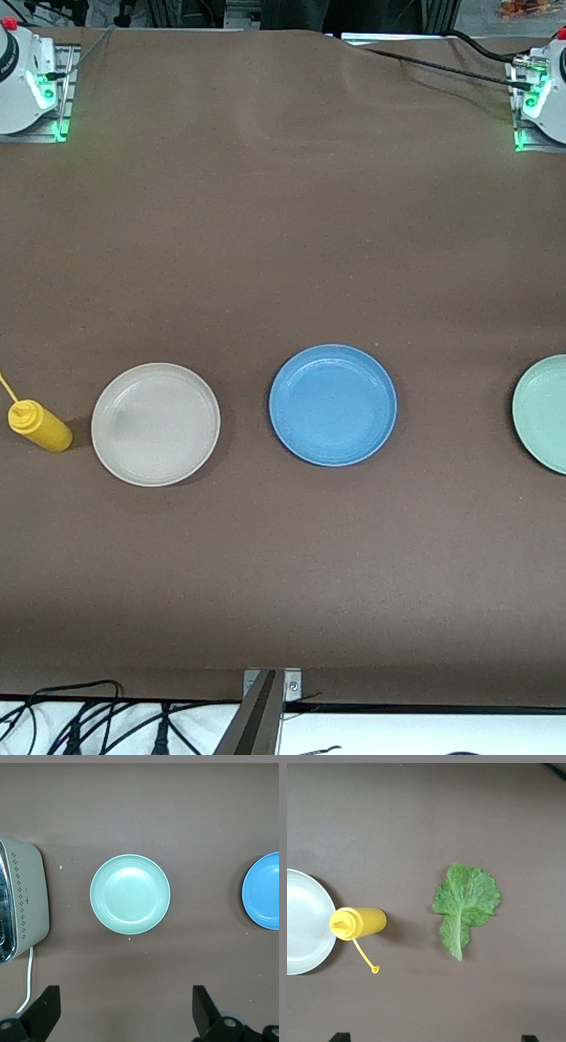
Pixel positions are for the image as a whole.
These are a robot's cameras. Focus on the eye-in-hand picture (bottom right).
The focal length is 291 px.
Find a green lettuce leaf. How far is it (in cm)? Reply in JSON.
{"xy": [463, 905], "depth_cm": 52.7}
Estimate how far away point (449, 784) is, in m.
0.526
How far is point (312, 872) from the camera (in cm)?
54.8
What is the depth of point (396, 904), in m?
0.551
